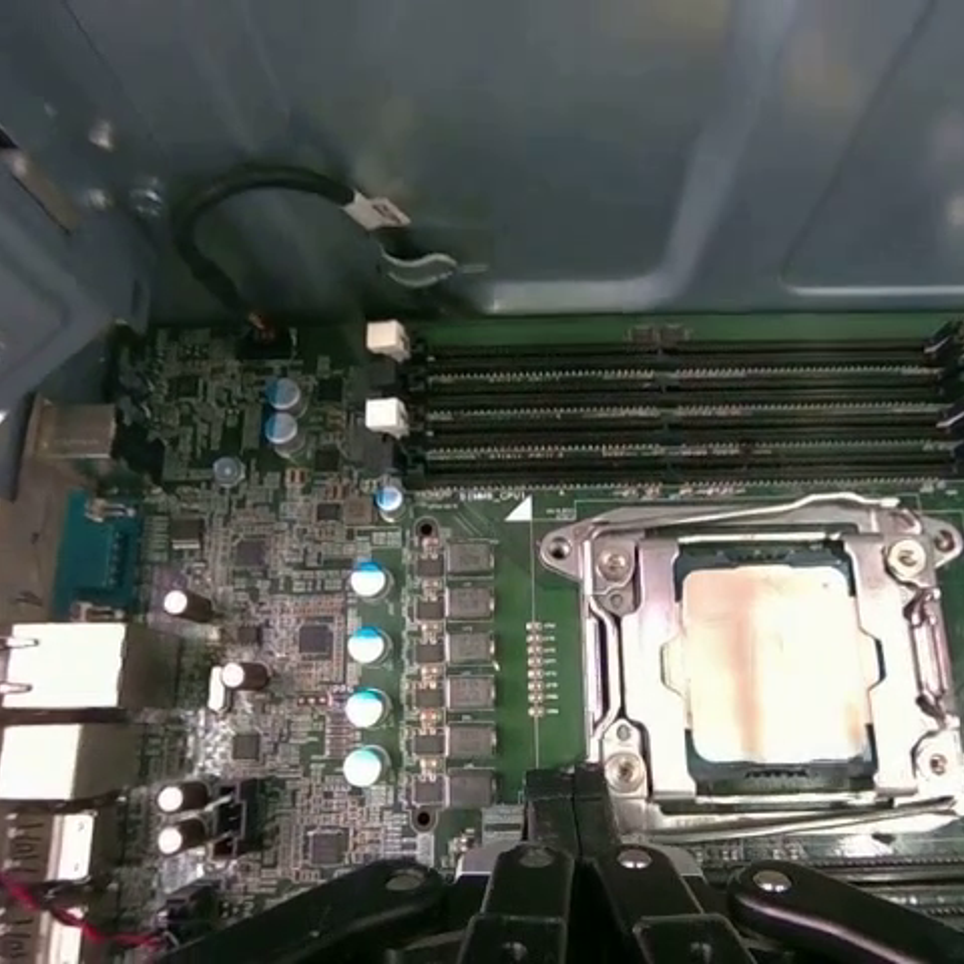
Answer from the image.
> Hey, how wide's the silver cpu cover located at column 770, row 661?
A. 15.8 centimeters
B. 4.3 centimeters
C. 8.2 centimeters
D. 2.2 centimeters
C. 8.2 centimeters
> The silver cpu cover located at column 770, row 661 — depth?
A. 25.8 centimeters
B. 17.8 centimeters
B. 17.8 centimeters
